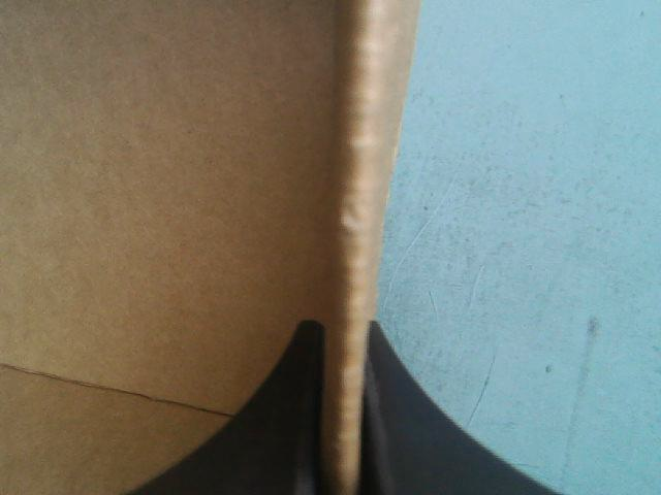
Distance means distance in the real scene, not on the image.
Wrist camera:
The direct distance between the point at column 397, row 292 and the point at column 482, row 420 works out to 8.6 cm.
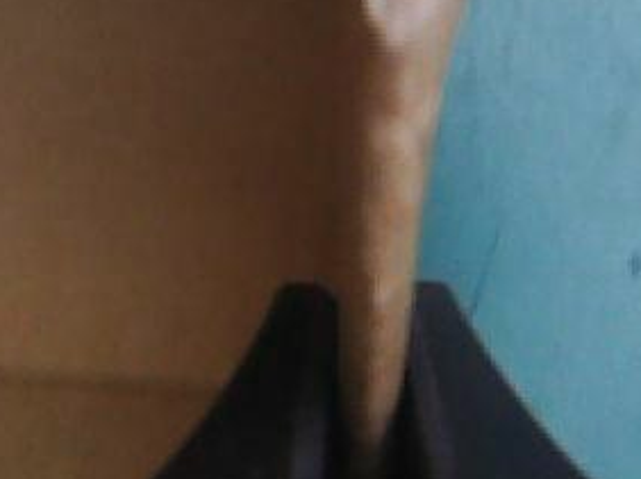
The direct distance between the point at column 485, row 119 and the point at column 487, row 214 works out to 2.0 cm.
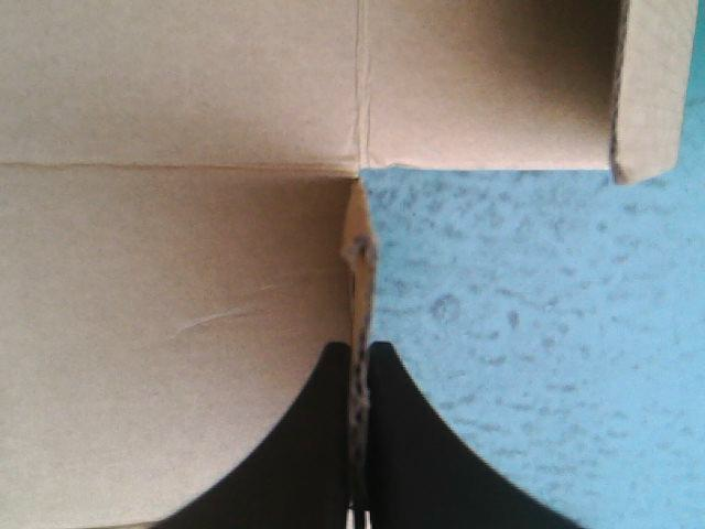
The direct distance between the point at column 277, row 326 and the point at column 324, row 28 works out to 8.2 cm.
